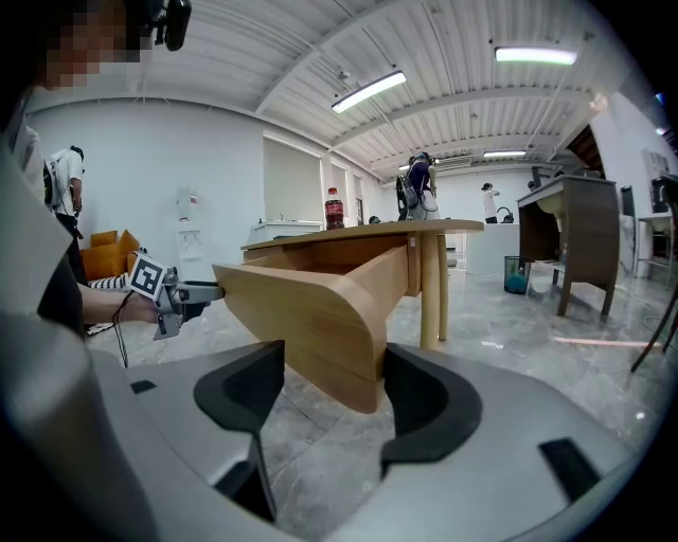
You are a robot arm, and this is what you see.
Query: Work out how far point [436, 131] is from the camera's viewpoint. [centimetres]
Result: 261.8 centimetres
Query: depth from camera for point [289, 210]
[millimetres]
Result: 2869 millimetres
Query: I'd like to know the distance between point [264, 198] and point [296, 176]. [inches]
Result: 36.0 inches
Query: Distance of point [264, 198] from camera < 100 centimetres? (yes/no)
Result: no
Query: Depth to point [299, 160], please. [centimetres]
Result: 295.5 centimetres
